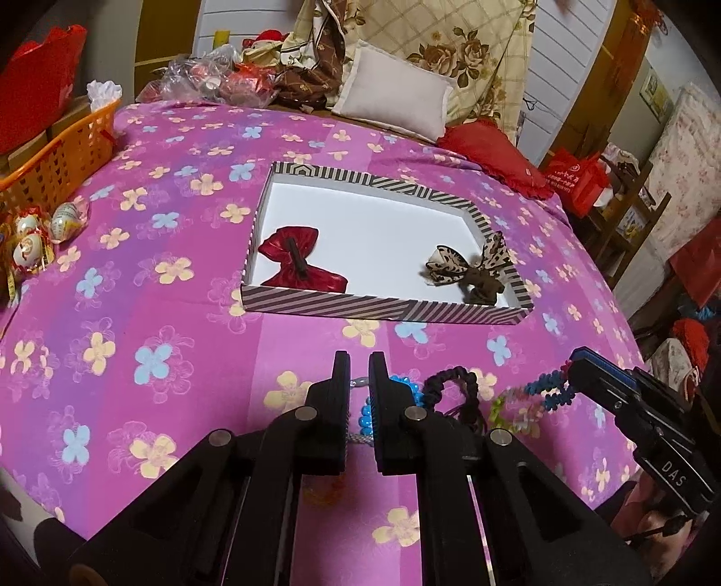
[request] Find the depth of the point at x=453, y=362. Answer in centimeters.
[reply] 26.0
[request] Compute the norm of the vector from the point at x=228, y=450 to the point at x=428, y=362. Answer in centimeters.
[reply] 21.8
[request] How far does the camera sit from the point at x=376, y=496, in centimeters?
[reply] 16.5
